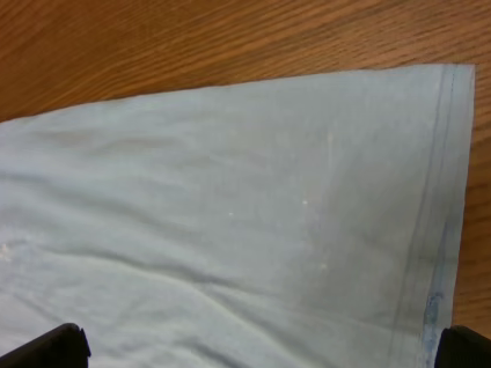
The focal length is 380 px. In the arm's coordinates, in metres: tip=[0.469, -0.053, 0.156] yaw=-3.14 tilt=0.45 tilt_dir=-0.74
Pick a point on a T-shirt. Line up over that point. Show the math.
T-shirt: pixel (220, 221)
Spot straight below the gripper: (346, 231)
Gap right in the picture ≈ -0.092 m
Gap up in the picture ≈ 0.000 m
Picture right, in the arm's axes = (cos(yaw), sin(yaw)) = (cos(-3.14), sin(-3.14)) = (-1.000, -0.002)
Picture up, in the arm's axes = (-sin(yaw), cos(yaw)) = (0.002, -1.000)
Move = gap right · picture right + gap up · picture up = -0.092 · (-1.000, -0.002) + 0.000 · (0.002, -1.000) = (0.092, 0.000) m
Goal = tip + move = (0.469, -0.053) + (0.092, 0.000) = (0.561, -0.053) m
Distance to move = √(0.092² + 0.000²) = 0.092 m
Lined up before moving (within 0.02 m)? 0.092 ≥ 0.02, so no
